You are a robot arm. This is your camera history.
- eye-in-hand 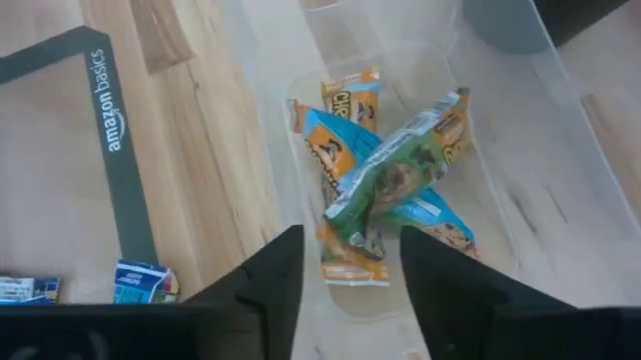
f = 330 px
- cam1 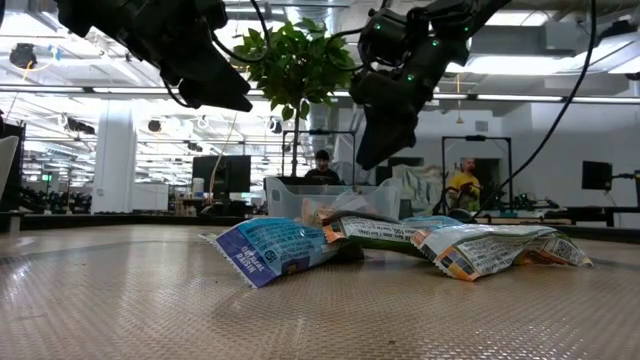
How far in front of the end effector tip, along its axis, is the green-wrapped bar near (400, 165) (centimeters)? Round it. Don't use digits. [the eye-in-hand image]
six centimetres
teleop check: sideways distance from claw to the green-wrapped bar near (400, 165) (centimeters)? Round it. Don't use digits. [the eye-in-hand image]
three centimetres to the right
